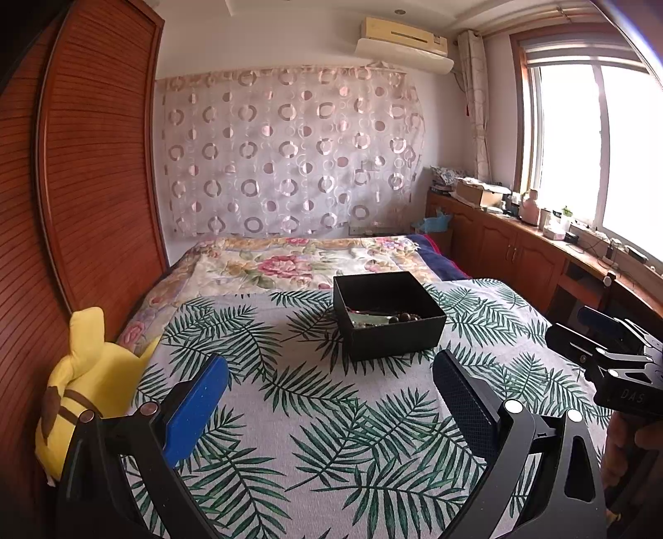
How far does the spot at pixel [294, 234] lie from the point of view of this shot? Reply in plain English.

I'd say 218.0 cm.

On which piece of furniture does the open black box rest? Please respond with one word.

Bed

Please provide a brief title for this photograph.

Bedroom Seen Past Gripper Jaws

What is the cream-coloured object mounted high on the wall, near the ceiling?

An air conditioner

